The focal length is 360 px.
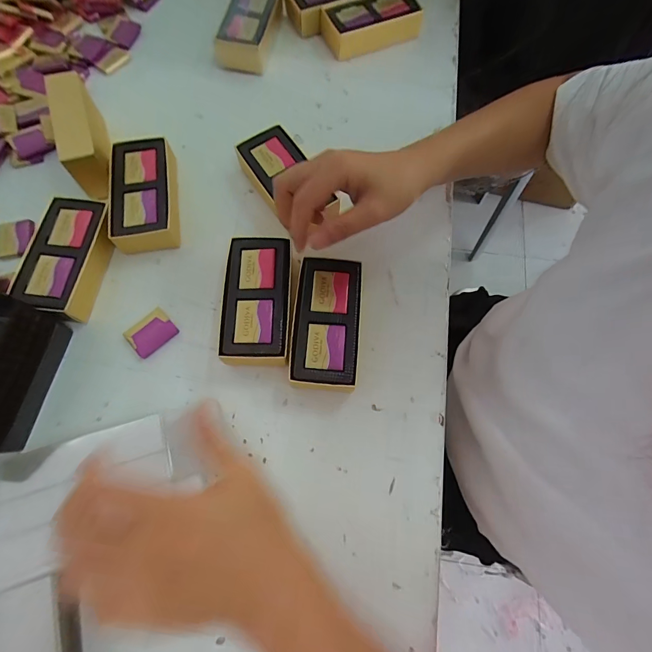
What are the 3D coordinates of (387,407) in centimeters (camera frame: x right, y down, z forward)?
(5.4, 7.1, 31.1)

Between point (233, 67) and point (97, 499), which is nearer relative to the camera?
point (97, 499)

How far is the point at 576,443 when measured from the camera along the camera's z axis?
21.5 centimetres

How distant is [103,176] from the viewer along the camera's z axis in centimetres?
35.4

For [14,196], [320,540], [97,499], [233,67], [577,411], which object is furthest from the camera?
[233,67]

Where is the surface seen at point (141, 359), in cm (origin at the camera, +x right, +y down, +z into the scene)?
(-16.7, 3.0, 32.3)

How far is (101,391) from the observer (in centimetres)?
31.3

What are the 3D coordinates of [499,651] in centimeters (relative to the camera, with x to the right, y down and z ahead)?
(40.9, 76.8, 84.5)

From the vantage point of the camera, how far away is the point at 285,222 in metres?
0.279

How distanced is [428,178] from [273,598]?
0.297m

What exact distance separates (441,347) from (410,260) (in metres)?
0.093

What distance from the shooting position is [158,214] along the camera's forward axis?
341 mm

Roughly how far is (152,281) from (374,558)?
310 millimetres

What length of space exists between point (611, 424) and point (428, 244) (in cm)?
22.1

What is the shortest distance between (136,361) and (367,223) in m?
0.236

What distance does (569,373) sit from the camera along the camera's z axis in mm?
241

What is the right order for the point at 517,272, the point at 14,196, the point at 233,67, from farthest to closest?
1. the point at 517,272
2. the point at 233,67
3. the point at 14,196

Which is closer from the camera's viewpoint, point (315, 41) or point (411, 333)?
point (411, 333)

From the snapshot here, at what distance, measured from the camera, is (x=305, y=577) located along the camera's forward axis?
7.82 inches

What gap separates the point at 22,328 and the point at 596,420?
0.402 meters

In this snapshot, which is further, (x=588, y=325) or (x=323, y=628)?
(x=588, y=325)

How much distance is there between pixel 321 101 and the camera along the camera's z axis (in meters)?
0.425

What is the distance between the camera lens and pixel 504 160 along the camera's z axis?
329mm
